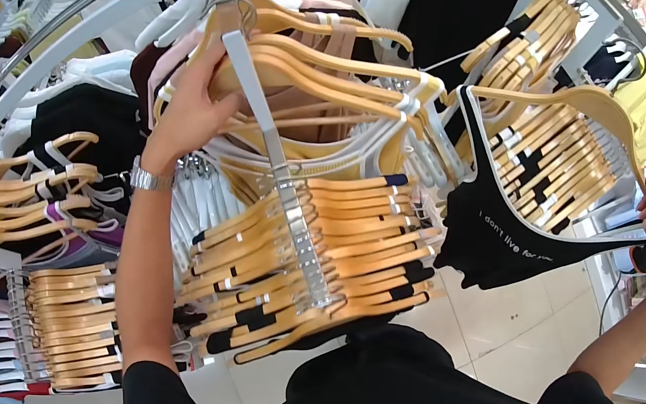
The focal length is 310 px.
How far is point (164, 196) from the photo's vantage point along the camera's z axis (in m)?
0.31

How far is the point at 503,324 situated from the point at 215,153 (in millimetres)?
1479

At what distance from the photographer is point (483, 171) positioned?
17.30 inches

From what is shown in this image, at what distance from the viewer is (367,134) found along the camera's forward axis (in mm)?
423

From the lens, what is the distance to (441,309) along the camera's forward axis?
1324 millimetres

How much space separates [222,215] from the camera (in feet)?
2.39

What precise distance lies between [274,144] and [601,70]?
1.56 m

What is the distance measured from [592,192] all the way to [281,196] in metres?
0.52

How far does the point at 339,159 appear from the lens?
46.7 cm

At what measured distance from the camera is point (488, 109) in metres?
0.54

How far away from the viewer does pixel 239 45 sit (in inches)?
8.46

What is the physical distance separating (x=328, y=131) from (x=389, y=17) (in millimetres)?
318

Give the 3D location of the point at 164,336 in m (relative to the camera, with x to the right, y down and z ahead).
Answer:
(-0.198, 0.156, 0.311)

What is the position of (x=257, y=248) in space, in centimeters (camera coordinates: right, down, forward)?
(-9.0, 6.1, 40.7)

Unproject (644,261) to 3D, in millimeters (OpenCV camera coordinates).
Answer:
(433, 66, 235)

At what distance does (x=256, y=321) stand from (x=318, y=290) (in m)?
0.16

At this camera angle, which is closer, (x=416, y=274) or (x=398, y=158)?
(x=416, y=274)

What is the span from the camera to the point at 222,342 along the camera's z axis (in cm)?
39.1

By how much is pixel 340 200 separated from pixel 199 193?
1.396 feet
